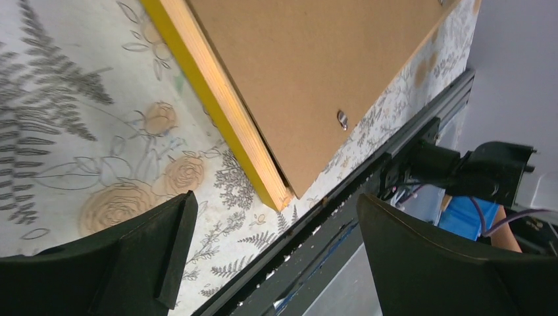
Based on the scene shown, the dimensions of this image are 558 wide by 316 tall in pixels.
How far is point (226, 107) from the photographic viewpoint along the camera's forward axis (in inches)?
6.32

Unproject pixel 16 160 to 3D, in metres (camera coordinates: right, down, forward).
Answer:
(-0.109, 0.000, 0.116)

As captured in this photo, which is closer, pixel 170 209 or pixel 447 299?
pixel 447 299

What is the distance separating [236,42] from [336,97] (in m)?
0.103

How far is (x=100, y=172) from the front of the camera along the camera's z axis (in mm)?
140

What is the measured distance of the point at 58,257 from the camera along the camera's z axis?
0.062 metres

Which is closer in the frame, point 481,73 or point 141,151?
point 141,151

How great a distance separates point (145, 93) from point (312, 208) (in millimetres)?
213

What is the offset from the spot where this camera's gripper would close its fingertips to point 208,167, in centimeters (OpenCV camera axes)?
(-4.5, -1.4, 3.8)

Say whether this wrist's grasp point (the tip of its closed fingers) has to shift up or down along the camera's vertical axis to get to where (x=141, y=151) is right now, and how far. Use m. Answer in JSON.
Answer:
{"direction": "up", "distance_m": 0.024}

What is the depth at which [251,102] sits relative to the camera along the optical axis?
0.165 m

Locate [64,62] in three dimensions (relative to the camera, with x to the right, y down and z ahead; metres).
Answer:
(-0.090, -0.041, 0.117)

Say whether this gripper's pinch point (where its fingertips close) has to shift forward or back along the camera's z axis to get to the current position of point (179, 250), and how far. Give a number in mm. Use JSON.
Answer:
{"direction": "back", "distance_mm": 24}

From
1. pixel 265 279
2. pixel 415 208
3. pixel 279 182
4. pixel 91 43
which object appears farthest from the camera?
pixel 415 208

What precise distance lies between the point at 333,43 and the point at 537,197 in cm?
33.7

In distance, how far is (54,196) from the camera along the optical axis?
0.129m

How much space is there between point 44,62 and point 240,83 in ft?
0.279

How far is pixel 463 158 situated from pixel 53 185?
468mm

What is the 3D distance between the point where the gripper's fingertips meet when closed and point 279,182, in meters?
0.061

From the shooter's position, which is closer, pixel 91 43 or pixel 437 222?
pixel 91 43

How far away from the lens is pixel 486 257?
0.061 metres

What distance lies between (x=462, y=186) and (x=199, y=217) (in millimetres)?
368

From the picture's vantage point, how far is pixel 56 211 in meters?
0.132

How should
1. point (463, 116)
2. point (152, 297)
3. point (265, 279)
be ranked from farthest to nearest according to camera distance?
point (463, 116), point (265, 279), point (152, 297)

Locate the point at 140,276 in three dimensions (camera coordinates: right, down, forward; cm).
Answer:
(-4.5, 3.7, 9.0)

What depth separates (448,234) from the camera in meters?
0.088

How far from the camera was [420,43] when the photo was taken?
312 mm
